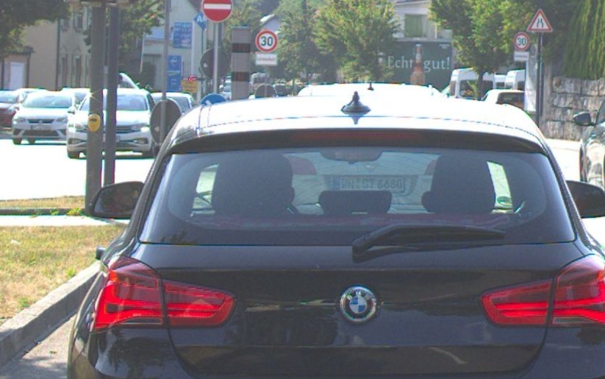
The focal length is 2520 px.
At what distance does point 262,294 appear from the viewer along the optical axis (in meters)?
6.94

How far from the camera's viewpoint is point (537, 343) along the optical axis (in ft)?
22.8

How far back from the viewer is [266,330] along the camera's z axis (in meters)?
7.06

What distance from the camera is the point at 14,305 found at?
15.3 meters

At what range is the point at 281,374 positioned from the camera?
692 cm

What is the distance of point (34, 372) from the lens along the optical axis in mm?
13050

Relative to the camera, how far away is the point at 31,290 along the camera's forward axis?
53.7 ft

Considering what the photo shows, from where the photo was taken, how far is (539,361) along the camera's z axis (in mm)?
6978

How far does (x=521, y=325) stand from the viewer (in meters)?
7.00
